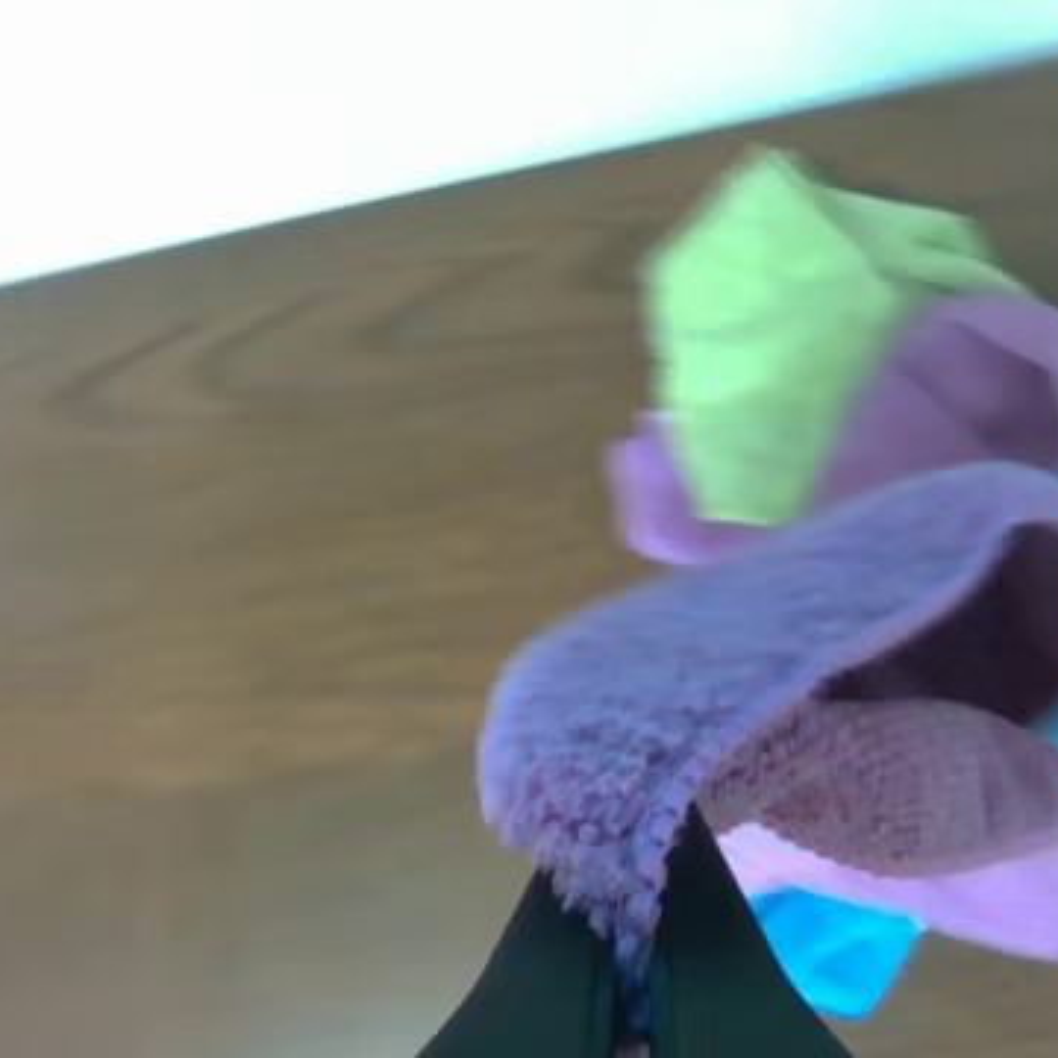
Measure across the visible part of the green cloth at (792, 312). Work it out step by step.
Actual span ≈ 17.7 cm
Endpoints: (670, 436), (902, 203)
Span in pixels = √((902 − 670)² + (436 − 203)²) = 329 px
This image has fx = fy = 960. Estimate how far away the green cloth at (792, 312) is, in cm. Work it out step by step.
Distance from the camera = focal length × actual span / span in pixels = 960 × 17.7 / 329 = 51.6 cm
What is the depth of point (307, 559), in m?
0.52
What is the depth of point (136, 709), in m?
0.50
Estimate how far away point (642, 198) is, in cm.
56.7
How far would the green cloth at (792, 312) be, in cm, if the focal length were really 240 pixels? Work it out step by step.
Distance from the camera = focal length × actual span / span in pixels = 240 × 17.7 / 329 = 12.9 cm
